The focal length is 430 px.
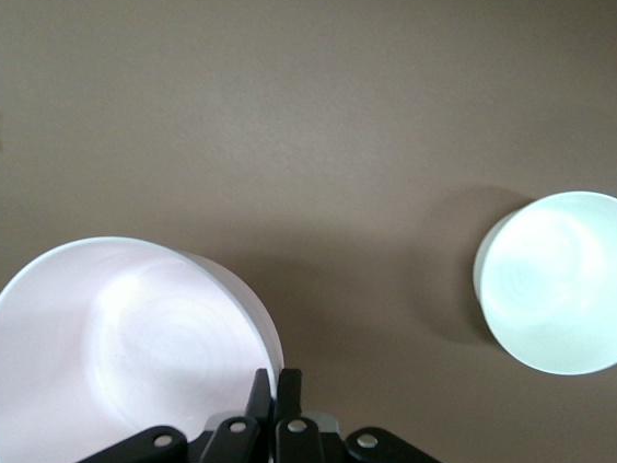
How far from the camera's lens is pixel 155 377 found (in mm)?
208

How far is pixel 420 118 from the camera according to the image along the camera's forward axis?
0.30m

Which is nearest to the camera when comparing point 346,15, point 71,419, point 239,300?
point 239,300

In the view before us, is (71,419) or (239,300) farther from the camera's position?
(71,419)

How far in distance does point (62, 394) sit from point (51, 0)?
0.890ft

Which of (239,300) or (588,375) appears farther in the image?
(588,375)

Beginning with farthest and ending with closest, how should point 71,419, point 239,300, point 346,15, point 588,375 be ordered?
point 588,375 > point 346,15 > point 71,419 > point 239,300

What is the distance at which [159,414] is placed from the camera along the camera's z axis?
0.682 feet

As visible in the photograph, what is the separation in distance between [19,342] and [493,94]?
314 millimetres

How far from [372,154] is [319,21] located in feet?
0.33

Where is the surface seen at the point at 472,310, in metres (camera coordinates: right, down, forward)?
(0.121, 0.058, 0.315)

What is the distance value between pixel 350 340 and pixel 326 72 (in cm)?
19.6

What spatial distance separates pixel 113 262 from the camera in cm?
19.0

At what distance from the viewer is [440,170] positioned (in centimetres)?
30.5

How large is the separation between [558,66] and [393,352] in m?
0.24

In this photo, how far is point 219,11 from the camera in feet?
0.97

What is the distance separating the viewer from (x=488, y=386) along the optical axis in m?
0.32

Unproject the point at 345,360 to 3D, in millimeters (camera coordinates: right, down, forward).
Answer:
(28, 97, 320)

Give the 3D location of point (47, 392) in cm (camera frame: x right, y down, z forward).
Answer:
(-11.4, 7.0, 18.2)

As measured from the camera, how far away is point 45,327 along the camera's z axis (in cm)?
18.1

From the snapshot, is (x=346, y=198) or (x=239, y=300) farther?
(x=346, y=198)

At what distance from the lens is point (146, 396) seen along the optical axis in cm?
20.8

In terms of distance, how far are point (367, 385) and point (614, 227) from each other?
204 mm
